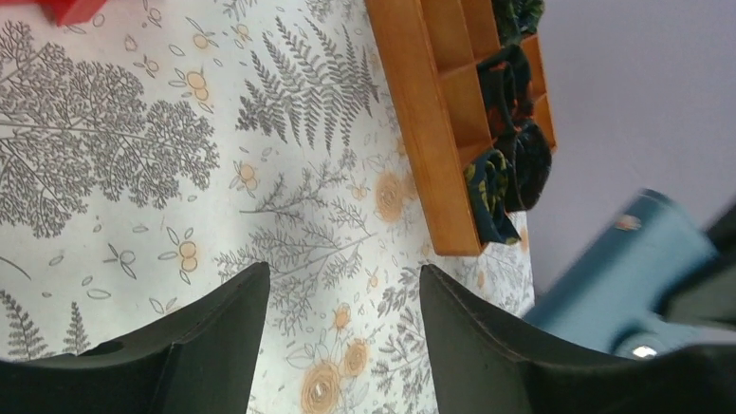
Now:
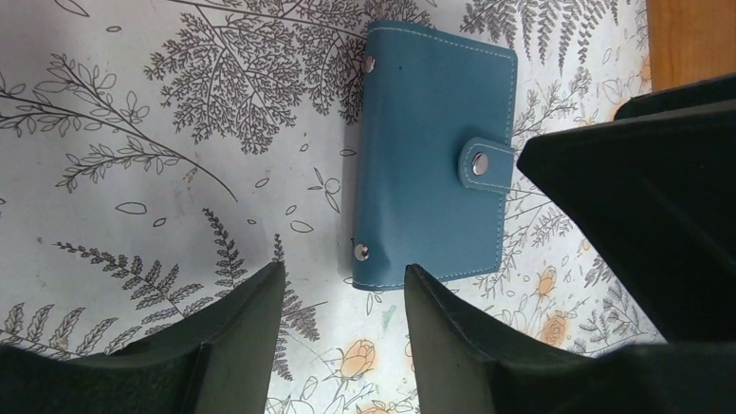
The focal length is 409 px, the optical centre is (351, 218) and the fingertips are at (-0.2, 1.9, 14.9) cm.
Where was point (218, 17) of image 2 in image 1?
[5, 131]
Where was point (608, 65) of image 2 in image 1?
[369, 146]
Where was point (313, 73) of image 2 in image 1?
[102, 169]
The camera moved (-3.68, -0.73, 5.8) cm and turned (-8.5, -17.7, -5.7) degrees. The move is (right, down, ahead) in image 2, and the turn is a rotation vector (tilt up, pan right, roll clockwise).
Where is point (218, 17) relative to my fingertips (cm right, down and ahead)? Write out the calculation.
In image 1: (5, 131)
Lens distortion: small
With the camera's turn undone = (5, 131) rotated by (8.5, 17.7, 5.7) degrees = (183, 62)
Disparity in y = 62 - 17 = 45 px
Pixels from centre = 62 - 218 = -156 px
Depth = (focal length * move down - pixels from centre * move ahead) / disparity = (409 * (-0.73) - (-156) * 5.8) / 45 = (-298.57 - (-904.8)) / 45 = 606.23 / 45 = 13.5 cm
Right of the camera = (x - centre x) * depth / focal length = (218 - 351) * 13.5 / 409 = -4.4 cm
Down from the camera = (y - centre y) * depth / focal length = (17 - 218) * 13.5 / 409 = -6.6 cm
Offset = (right, down, depth) - fingertips = (-4.4, -6.6, 13.5) - (-0.2, 1.9, 14.9) = (-4.2, -8.5, -1.4) cm
Between the fingers? no
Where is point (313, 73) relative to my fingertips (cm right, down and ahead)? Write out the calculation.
In image 1: (102, 169)
Lens distortion: small
With the camera's turn undone = (102, 169) rotated by (8.5, 17.7, 5.7) degrees = (255, 99)
Disparity in x = 255 - 313 = -58 px
Pixels from centre = 255 - 351 = -96 px
Depth = (focal length * move right - pixels from centre * move ahead) / disparity = (409 * (-3.68) - (-96) * 5.8) / (-58) = (-1505.12 - (-556.8)) / (-58) = -948.32 / (-58) = 16.4 cm
Right of the camera = (x - centre x) * depth / focal length = (313 - 351) * 16.4 / 409 = -1.5 cm
Down from the camera = (y - centre y) * depth / focal length = (73 - 218) * 16.4 / 409 = -5.8 cm
Offset = (right, down, depth) - fingertips = (-1.5, -5.8, 16.4) - (-0.2, 1.9, 14.9) = (-1.3, -7.7, 1.5) cm
Between the fingers? no
